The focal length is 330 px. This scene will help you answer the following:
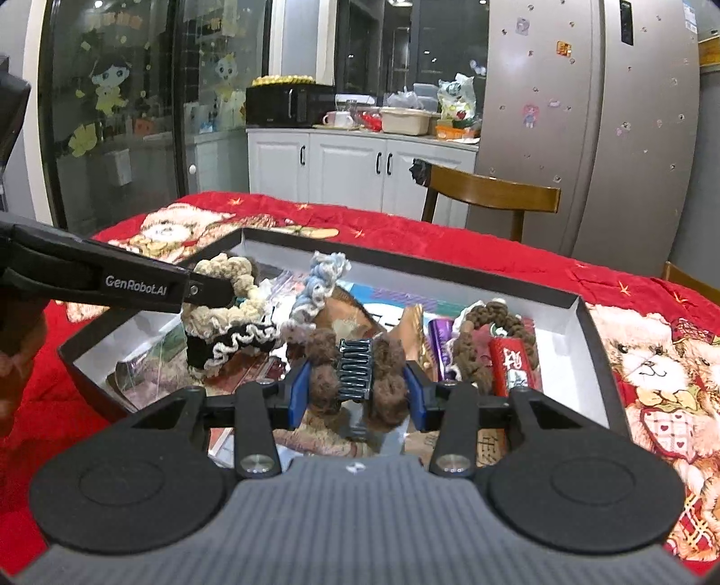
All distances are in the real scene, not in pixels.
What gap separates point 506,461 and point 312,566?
0.041 meters

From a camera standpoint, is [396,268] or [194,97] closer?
[396,268]

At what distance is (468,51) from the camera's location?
5.052 feet

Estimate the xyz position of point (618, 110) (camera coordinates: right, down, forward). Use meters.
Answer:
(0.937, -0.633, 0.795)

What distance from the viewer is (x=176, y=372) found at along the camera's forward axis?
18.9 centimetres

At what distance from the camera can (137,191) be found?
1411 millimetres

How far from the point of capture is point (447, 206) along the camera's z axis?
159.2 cm

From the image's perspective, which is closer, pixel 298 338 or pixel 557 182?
pixel 298 338

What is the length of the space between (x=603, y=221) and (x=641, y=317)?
101.2 centimetres

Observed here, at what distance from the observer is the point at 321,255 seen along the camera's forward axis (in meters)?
0.199

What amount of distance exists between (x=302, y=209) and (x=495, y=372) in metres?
0.396

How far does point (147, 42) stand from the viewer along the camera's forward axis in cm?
107.2

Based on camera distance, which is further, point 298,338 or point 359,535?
point 298,338

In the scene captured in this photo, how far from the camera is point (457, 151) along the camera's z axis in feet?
4.748

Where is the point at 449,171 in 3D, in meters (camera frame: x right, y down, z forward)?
(0.277, -0.346, 0.940)

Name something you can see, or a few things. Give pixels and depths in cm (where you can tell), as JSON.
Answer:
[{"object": "brown fuzzy hair clip", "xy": [356, 369], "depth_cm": 13.3}, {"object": "purple packet", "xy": [439, 342]}]

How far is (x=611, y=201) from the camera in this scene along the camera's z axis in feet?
3.144

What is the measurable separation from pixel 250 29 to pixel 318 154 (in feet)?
3.653
